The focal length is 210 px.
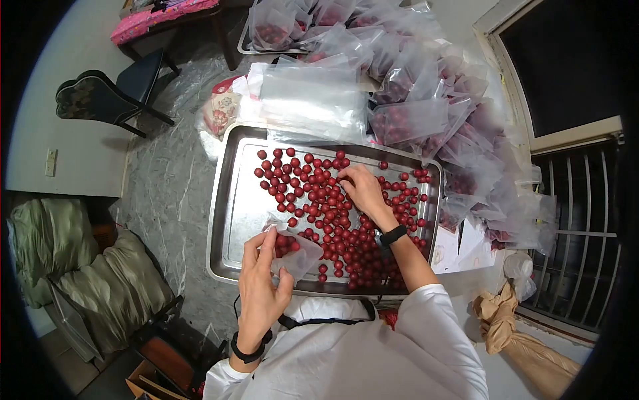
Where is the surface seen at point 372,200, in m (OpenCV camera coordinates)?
(0.110, 0.005, 0.406)

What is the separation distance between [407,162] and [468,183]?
0.19 meters

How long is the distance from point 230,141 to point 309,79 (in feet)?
0.79

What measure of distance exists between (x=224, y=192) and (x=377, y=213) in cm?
36.0

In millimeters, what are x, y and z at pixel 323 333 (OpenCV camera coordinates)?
(8, 242, 307)

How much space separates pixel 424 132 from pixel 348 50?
27.2 centimetres

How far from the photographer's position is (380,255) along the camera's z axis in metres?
0.49

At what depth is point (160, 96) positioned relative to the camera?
3.787 feet

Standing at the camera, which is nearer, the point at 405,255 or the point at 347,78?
the point at 405,255

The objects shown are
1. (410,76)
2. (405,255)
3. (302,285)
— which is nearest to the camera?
(405,255)

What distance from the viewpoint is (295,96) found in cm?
46.1

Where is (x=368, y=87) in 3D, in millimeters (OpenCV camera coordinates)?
(147, -327, 532)

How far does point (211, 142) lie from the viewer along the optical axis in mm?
783

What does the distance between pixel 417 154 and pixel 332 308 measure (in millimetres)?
432

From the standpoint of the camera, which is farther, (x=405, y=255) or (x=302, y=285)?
(x=302, y=285)

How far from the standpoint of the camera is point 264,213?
0.49 meters

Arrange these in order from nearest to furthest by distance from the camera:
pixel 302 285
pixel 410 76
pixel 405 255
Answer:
pixel 405 255 < pixel 410 76 < pixel 302 285

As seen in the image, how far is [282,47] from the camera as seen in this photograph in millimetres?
449

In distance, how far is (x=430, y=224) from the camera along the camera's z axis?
524 millimetres

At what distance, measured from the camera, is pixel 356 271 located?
0.50 meters

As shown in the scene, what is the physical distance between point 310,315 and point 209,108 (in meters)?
0.85

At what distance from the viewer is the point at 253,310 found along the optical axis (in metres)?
0.23
